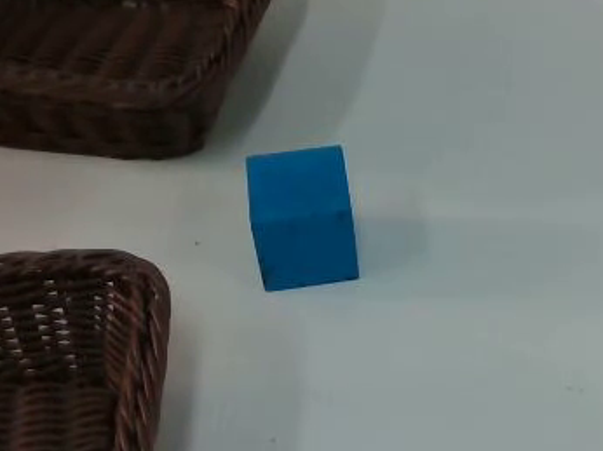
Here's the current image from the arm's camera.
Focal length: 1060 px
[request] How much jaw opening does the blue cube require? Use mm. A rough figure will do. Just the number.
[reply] 48
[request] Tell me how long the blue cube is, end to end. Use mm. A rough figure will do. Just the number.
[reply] 67
